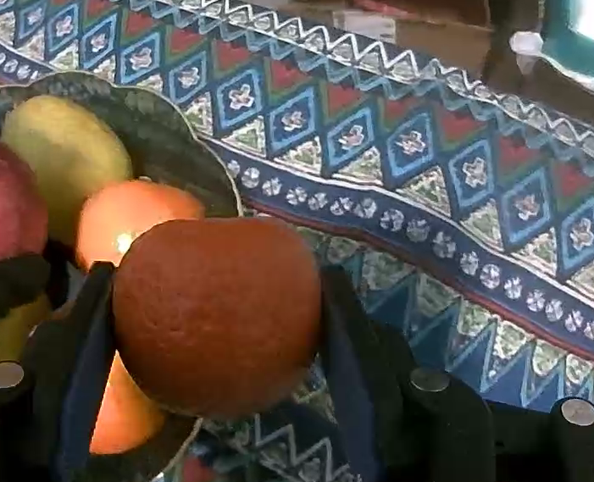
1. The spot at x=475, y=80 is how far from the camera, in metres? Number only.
0.27
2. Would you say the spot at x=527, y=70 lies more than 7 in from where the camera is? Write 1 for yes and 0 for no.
1
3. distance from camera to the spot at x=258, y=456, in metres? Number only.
0.21
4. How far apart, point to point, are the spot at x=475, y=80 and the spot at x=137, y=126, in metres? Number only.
0.18
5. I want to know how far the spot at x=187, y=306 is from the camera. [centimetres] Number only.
10
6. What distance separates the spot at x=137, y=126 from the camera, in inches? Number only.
10
